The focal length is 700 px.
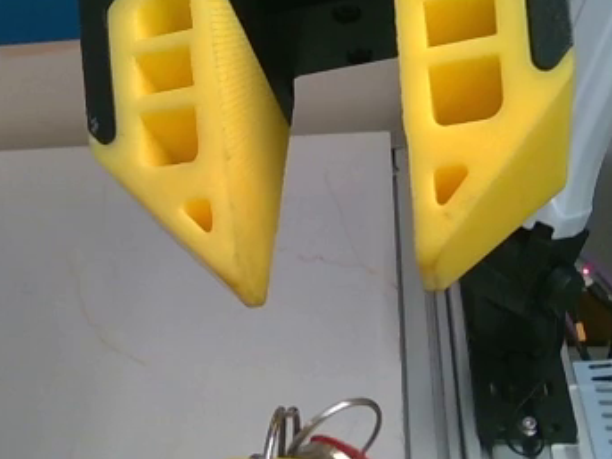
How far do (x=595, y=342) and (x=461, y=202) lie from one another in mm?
537

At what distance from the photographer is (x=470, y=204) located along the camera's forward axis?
10.7 centimetres

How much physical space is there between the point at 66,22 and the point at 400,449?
0.567 meters

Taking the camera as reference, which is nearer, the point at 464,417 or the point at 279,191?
the point at 279,191

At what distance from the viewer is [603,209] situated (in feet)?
2.278

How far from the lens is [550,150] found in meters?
0.112

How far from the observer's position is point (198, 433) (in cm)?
56.0

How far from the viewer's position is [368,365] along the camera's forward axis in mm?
593

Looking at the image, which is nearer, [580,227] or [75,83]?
[580,227]

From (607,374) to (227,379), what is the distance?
1.002ft

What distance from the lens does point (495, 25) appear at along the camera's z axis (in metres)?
0.114

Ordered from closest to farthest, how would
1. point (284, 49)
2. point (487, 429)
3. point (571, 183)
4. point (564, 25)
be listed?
1. point (564, 25)
2. point (284, 49)
3. point (571, 183)
4. point (487, 429)

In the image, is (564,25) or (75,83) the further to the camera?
(75,83)

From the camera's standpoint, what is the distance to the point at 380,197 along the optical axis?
28.88 inches

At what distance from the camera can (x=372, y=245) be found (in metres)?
0.688

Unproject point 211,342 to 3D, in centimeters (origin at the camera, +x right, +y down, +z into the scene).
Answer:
(-8.5, 10.1, 62.4)

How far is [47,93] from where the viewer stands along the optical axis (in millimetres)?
831

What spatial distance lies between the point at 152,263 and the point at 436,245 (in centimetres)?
61.5

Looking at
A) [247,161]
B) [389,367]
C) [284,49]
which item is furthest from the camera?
[389,367]

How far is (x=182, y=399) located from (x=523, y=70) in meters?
0.523

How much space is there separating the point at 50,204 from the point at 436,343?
0.450 m

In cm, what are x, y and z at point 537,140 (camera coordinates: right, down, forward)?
(3.5, -1.3, 10.8)

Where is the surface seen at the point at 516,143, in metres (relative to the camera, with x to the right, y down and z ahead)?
(0.031, -0.013, 0.106)
